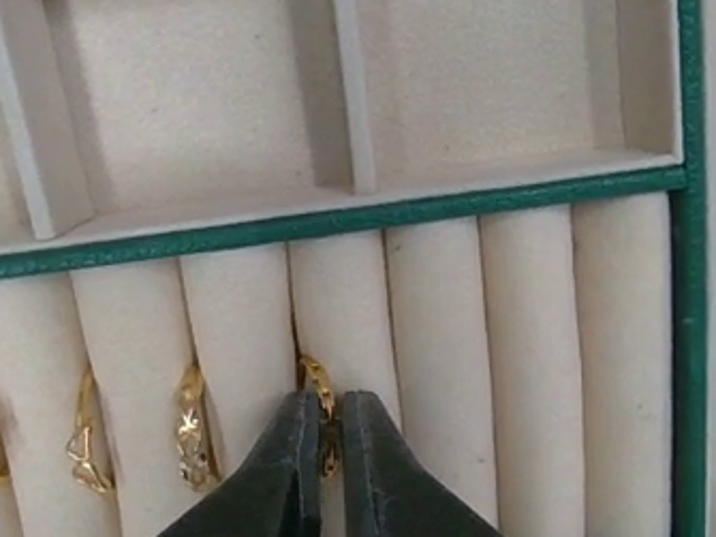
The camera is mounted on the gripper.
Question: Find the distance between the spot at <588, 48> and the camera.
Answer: Maybe 15.3 cm.

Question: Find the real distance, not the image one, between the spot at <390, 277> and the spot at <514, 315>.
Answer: ~2.1 cm

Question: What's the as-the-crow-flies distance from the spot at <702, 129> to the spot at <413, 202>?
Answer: Somewhere around 4.4 cm.

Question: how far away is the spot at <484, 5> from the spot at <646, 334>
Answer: That's roughly 5.8 cm.

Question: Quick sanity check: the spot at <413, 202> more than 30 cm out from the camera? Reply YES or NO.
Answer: NO

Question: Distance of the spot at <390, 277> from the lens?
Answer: Approximately 14.6 cm.

